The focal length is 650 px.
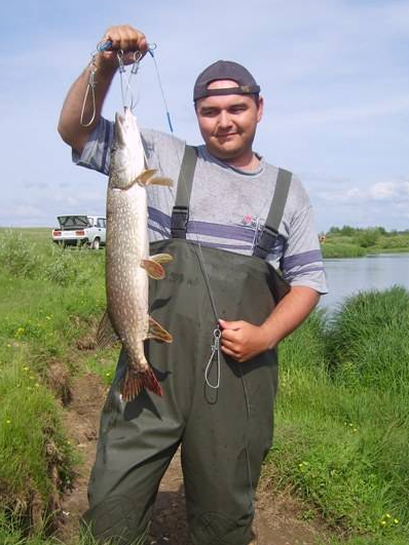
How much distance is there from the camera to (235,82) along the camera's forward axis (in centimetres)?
305

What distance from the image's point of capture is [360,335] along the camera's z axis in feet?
28.9

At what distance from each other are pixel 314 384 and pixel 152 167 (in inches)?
184

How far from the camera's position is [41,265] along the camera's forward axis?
14.2 m

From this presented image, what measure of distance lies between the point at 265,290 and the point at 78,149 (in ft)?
3.60

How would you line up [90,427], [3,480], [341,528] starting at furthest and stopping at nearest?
[90,427]
[341,528]
[3,480]

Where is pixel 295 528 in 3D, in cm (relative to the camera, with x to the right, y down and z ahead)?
(66, 185, 459)

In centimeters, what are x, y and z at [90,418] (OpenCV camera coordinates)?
(-108, 139, 613)

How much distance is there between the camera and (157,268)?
111 inches

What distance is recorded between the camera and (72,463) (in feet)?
15.7

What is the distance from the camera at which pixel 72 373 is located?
6.86 meters

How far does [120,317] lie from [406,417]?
459 centimetres

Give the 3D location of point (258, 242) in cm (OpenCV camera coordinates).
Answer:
(25, -14, 304)

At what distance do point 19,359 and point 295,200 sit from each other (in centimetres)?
331

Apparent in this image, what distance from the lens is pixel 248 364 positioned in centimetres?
299

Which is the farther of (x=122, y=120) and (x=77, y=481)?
(x=77, y=481)

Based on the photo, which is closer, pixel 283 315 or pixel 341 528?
pixel 283 315

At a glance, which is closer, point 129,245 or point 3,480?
point 129,245

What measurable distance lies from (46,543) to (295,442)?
2.82 metres

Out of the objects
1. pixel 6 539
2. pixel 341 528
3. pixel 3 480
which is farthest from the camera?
pixel 341 528

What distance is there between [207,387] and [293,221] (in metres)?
0.91

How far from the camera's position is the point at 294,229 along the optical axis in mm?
3140

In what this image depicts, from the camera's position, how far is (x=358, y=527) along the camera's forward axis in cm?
447
